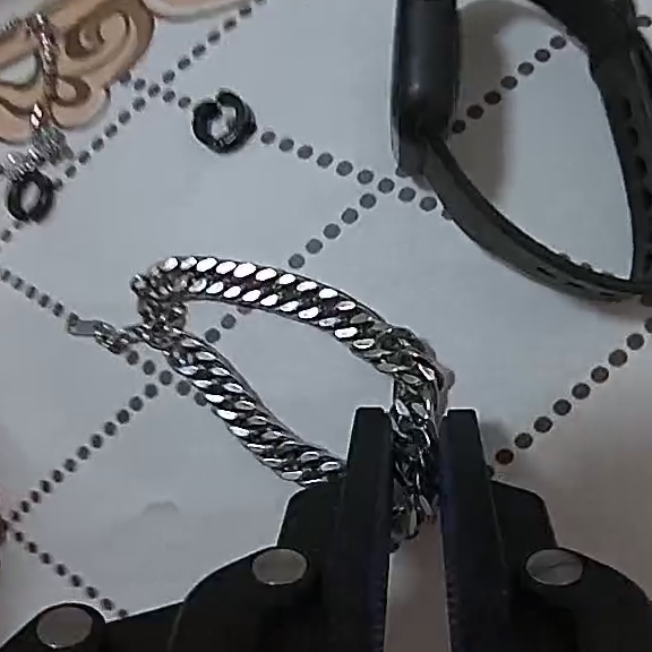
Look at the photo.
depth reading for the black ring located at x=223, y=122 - 15.1 centimeters
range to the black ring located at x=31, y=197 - 15.5 centimeters
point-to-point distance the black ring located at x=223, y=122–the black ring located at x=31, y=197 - 5.5 centimeters
